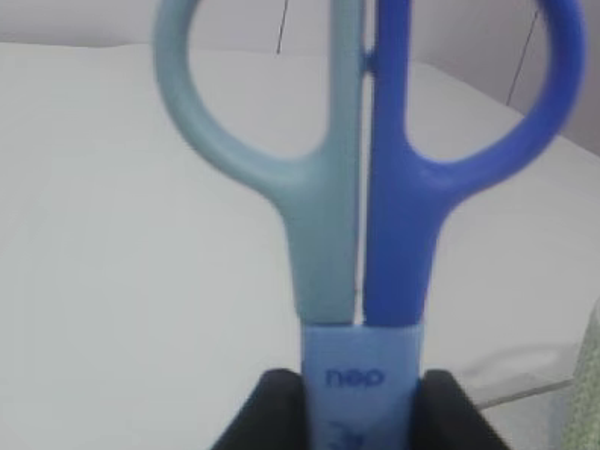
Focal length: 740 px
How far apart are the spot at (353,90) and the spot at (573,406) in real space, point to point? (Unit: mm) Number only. 242
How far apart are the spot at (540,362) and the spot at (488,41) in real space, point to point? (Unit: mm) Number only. 691
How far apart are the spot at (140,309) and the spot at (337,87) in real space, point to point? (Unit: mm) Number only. 314
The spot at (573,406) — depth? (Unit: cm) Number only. 29.6
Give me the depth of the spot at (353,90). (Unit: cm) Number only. 9.6
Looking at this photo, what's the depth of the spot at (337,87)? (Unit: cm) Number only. 9.7
